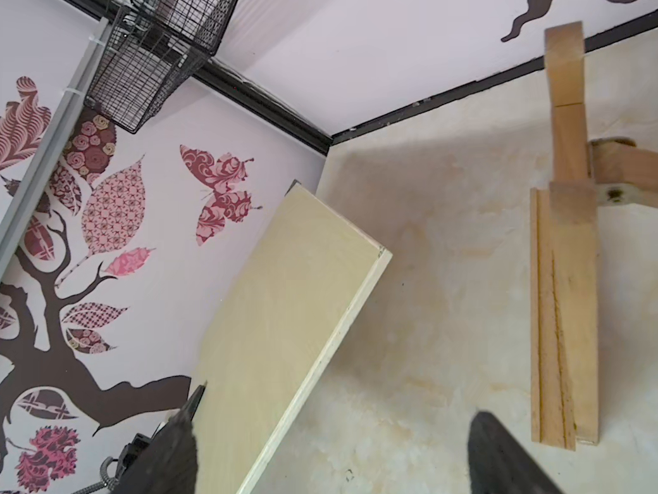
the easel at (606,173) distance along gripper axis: 10.3 centimeters
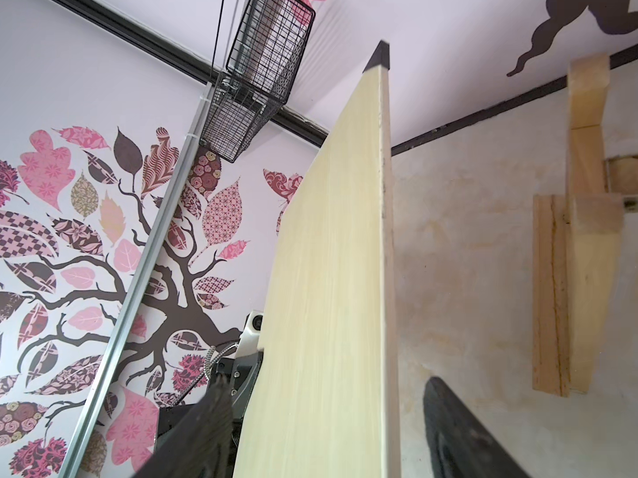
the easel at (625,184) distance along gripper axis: 7.6 centimeters
